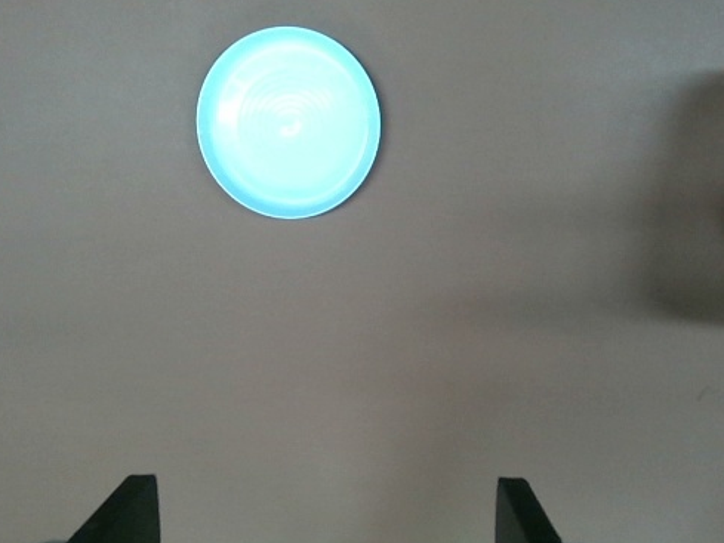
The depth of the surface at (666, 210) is 59.0 centimeters.
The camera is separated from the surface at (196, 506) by 69.9 centimeters.
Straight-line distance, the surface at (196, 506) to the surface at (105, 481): 11.6 centimeters.
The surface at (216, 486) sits 69.1 centimeters from the camera.
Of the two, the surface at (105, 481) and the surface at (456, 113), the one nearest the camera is the surface at (456, 113).
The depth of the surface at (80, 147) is 60.9 centimeters.
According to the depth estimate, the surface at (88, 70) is 59.1 centimeters from the camera.
